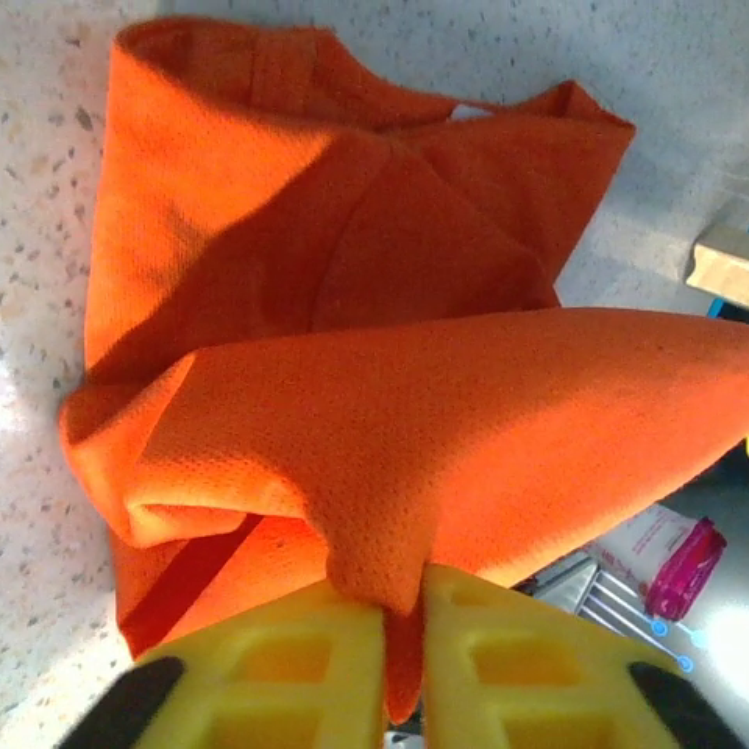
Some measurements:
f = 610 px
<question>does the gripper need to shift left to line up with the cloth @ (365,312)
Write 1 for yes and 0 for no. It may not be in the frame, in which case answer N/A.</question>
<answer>1</answer>
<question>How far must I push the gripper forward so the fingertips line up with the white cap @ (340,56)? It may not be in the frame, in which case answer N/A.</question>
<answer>N/A</answer>
